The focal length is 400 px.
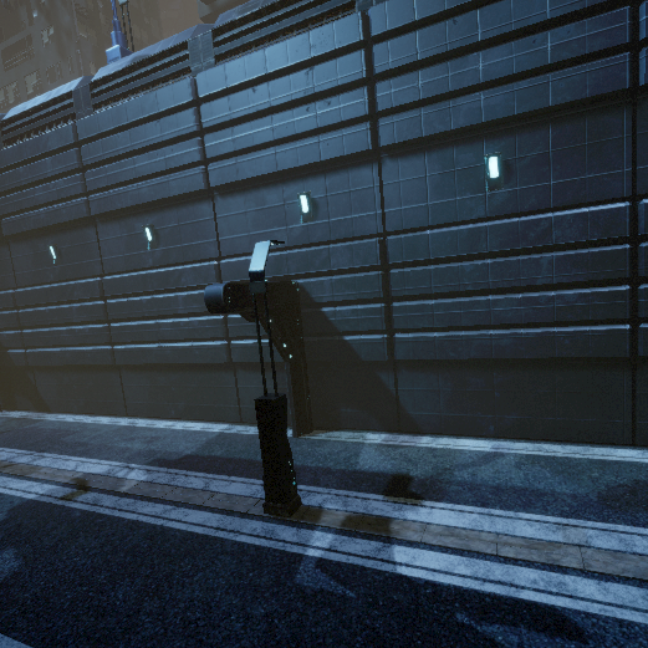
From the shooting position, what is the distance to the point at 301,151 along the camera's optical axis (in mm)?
12234

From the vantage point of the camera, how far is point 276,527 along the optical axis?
7766 mm

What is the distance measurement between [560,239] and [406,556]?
799cm

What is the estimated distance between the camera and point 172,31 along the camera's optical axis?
70226 mm

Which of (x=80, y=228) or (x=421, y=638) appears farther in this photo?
(x=80, y=228)

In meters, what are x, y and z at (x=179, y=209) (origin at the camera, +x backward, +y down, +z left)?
(-14.81, -4.07, 5.12)

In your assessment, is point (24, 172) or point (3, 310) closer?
point (24, 172)

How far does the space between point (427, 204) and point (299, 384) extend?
21.8 feet

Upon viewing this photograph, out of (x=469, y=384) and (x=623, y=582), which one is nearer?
(x=623, y=582)

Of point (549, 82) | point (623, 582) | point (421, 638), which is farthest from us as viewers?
point (549, 82)

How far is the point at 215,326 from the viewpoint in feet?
47.4

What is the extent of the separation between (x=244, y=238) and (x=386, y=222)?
497 centimetres

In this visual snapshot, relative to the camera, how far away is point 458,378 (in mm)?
11094

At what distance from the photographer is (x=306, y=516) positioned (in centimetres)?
797

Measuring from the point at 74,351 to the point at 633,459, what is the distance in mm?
20453

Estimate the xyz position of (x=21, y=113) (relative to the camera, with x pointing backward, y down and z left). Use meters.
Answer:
(-18.42, -9.02, 12.98)

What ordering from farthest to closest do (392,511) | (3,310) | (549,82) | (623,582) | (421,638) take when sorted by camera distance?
(3,310) → (549,82) → (392,511) → (623,582) → (421,638)

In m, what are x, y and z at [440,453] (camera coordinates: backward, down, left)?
(-10.29, 3.46, -3.13)

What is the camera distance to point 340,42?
11.4 metres

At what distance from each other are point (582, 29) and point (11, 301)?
2363 cm

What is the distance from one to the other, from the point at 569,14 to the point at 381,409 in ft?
35.6

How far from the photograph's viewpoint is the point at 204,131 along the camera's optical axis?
14042 millimetres

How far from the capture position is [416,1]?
10386mm
